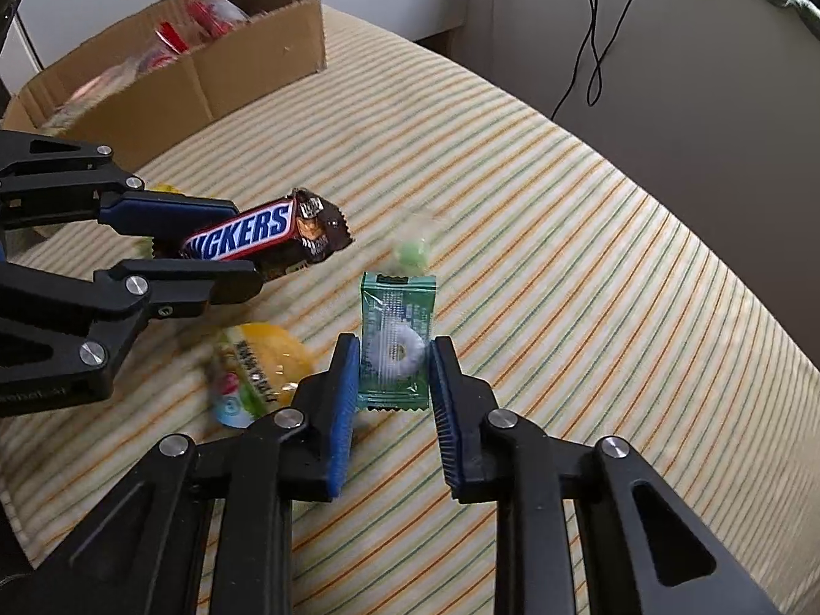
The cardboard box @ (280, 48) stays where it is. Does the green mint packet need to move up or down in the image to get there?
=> up
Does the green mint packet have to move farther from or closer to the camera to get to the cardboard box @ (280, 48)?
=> farther
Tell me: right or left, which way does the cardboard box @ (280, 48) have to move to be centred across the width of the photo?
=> right
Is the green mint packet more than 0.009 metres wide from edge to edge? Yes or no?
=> yes
